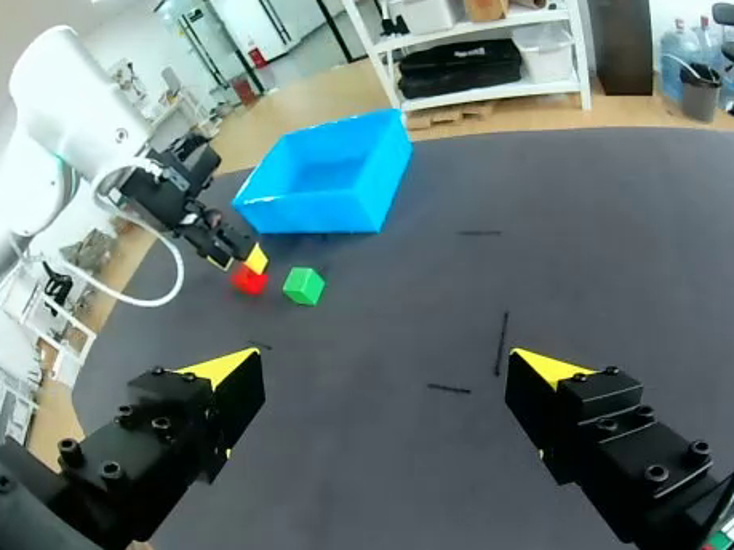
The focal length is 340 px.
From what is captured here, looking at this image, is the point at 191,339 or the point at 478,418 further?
the point at 191,339

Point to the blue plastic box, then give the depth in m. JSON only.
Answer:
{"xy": [327, 175], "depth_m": 0.529}

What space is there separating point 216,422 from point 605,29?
6.458ft

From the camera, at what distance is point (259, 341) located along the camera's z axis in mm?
386

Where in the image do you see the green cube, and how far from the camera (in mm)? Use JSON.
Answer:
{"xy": [306, 286], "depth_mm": 364}

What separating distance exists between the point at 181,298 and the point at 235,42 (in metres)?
4.376

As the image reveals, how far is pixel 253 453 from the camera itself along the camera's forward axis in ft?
0.978

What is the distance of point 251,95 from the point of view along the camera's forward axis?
12.416ft

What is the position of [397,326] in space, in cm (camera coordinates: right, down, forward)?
(2.8, 4.9, 31.7)

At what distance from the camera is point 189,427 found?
0.245 feet

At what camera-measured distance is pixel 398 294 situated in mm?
338

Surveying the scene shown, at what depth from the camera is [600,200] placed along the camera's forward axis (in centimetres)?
28.4

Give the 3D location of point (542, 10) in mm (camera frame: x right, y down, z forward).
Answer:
(795, -1210, 1044)

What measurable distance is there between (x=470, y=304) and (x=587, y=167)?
8.58 inches

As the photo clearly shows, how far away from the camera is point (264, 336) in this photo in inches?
15.24

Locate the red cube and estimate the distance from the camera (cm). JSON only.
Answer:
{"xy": [248, 283], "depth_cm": 42.1}

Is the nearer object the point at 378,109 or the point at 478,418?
the point at 478,418

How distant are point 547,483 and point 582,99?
183.4 centimetres

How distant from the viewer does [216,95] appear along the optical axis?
393.7 cm

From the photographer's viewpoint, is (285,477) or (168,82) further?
(168,82)
